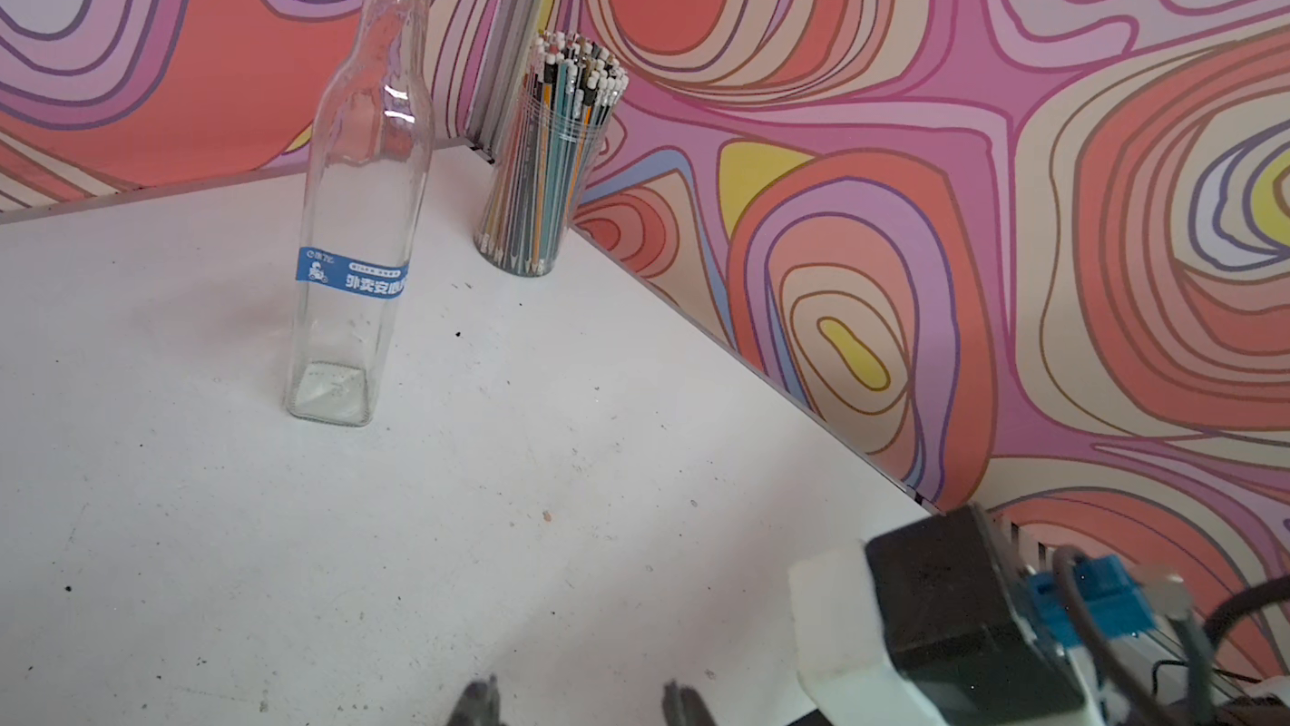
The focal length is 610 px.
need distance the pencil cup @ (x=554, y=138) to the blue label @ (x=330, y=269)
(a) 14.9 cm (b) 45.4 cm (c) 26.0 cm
c
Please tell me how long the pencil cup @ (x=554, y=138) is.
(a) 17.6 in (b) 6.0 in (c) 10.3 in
b
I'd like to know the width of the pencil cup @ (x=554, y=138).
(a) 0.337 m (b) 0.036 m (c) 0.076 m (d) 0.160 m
c
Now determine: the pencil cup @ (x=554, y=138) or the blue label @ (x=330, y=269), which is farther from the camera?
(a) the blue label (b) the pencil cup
b
